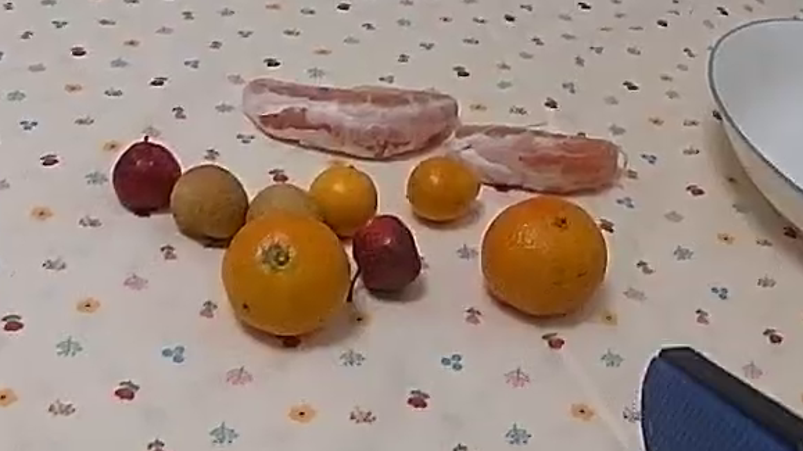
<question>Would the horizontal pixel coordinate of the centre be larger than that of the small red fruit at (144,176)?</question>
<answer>yes</answer>
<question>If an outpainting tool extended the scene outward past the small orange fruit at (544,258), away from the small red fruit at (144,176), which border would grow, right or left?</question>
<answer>right</answer>
